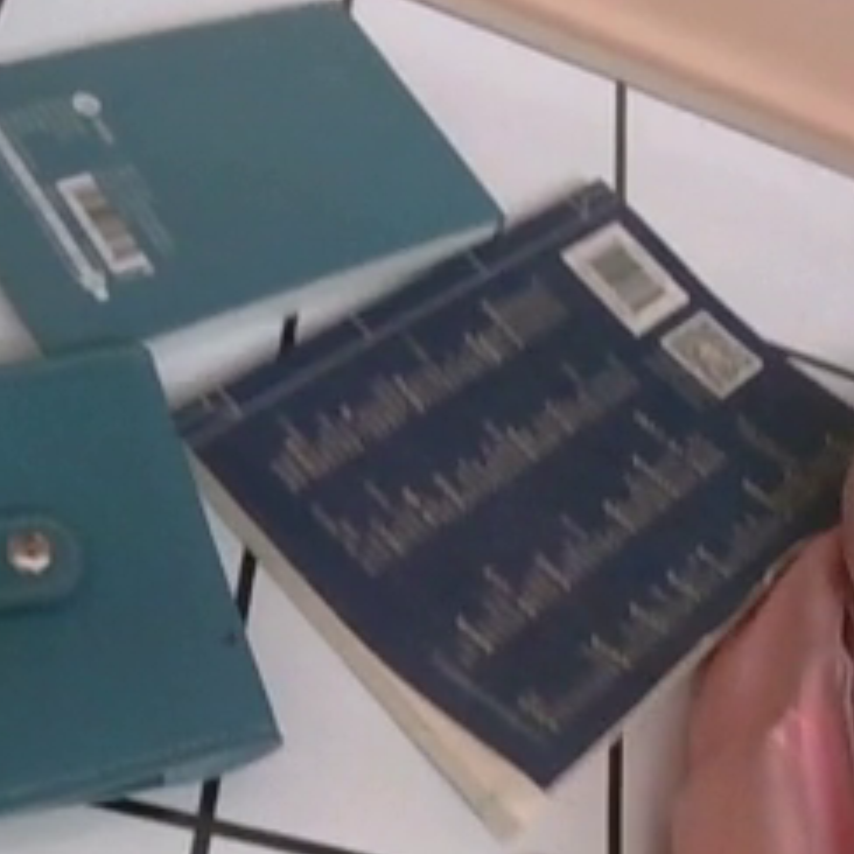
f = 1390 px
If the arm carries something sideways from the navy book to the teal notebook, which direction does it move across the picture, right or left? Answer: left
To drop the navy book out of the shot soonest, which way should the camera pan, right or left? Answer: left
Measuring sideways from the teal wallet, which edge of the frame, left or right, could a ruler reach only in the longest distance? Answer: right
A scanner reads this picture one horizontal line at a time, beginning with the bottom line. Which of the teal wallet or the teal notebook does it reach first? Answer: the teal wallet
If the teal wallet were spun around to face directly toward the teal notebook, which side of the picture would it be facing, left or right? Answer: right
Measuring in pixels up from the bottom edge of the photo, is the teal wallet at a greater height than the teal notebook? Answer: no
